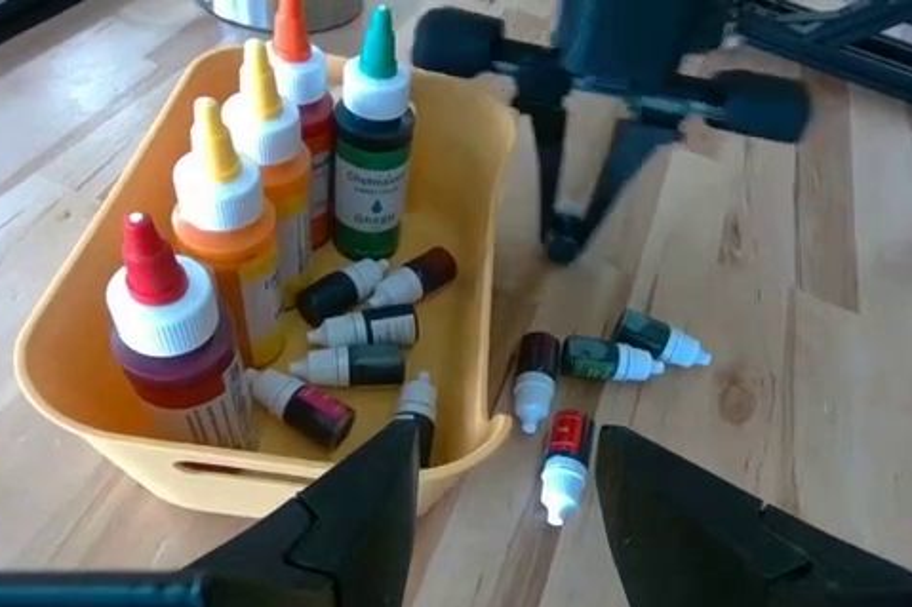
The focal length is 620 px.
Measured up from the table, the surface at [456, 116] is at 65 mm.
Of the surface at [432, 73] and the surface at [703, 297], the surface at [703, 297] is lower.
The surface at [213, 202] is 96 mm above the table.
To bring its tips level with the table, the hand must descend 142 mm.
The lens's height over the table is 238 mm.
